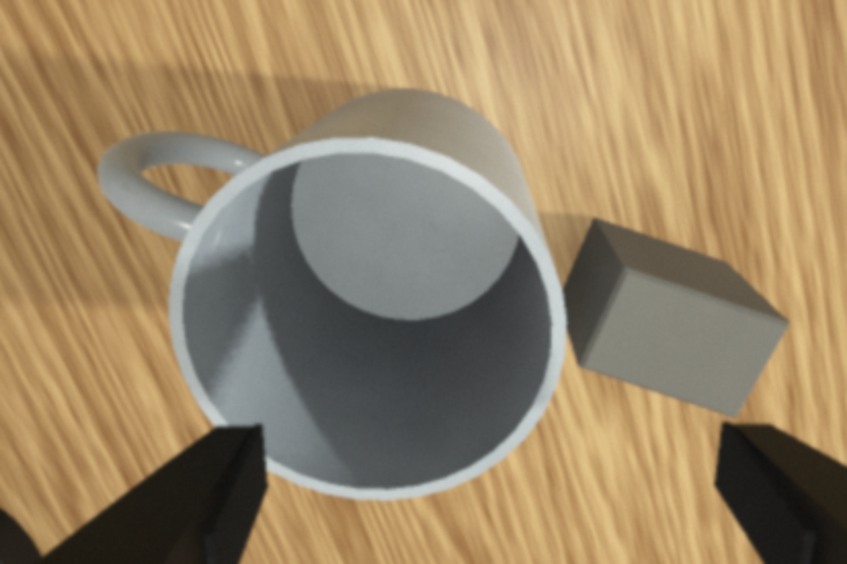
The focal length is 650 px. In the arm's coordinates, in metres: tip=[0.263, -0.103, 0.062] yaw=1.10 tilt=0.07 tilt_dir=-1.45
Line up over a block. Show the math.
Block: pixel (667, 318)
Going straight down, the gripper lands at: (482, 247)
Offset right in the picture ≈ 0.052 m
Offset up in the picture ≈ -0.005 m
Picture right, in the arm's axes = (cos(yaw), sin(yaw)) = (cos(1.10), sin(1.10)) = (0.454, 0.891)
Picture up, in the arm's axes = (-sin(yaw), cos(yaw)) = (-0.891, 0.454)
Move = offset right * picture right + offset up * picture up = 0.052 * (0.454, 0.891) + (-0.005) * (-0.891, 0.454) = (0.028, 0.044) m
Goal = tip + move = (0.263, -0.103) + (0.028, 0.044) = (0.291, -0.059) m
Distance to move = sqrt(0.028^2 + 0.044^2) = 0.052 m
Lined up before moving (within 0.02 m)? 0.052 >= 0.02, so no
